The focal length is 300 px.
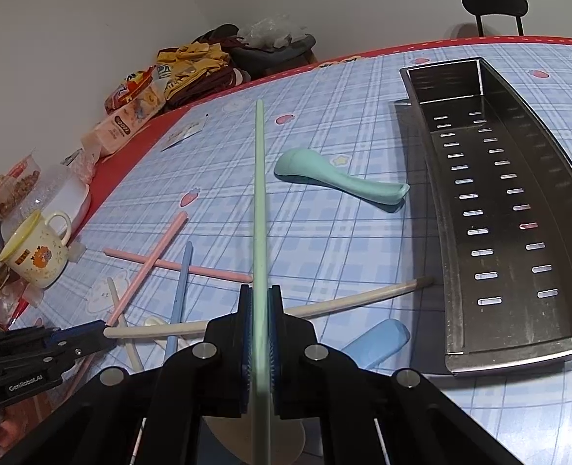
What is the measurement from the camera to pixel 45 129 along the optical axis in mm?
585

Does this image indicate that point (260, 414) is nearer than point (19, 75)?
Yes

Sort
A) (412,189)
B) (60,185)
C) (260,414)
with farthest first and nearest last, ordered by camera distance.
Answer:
(60,185), (412,189), (260,414)

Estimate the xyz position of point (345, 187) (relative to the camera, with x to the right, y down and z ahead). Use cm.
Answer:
(4.7, -3.4, 22.9)

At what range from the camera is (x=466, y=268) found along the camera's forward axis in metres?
0.149

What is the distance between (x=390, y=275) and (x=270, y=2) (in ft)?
4.182

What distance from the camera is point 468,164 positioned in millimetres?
197

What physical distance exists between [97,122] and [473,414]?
995 mm

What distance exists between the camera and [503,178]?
0.174m

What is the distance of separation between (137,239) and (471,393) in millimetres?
338

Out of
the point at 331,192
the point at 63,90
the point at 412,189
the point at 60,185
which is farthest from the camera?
the point at 63,90

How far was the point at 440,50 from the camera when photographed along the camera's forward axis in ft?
1.169

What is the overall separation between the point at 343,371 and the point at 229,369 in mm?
32

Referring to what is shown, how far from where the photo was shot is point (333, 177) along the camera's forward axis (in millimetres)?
238

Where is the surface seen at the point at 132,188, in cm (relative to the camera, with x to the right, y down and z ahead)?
(-24.3, -6.9, 43.2)

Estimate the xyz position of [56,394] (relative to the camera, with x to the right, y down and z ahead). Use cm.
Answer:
(-20.8, 15.9, 18.9)

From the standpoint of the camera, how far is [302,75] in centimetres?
47.9

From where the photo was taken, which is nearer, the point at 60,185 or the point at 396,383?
the point at 396,383

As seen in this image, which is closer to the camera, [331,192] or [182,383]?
[182,383]

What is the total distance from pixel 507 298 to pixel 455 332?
63 millimetres

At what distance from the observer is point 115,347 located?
0.687ft

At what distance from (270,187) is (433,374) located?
0.211m

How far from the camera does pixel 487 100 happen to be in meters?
0.233
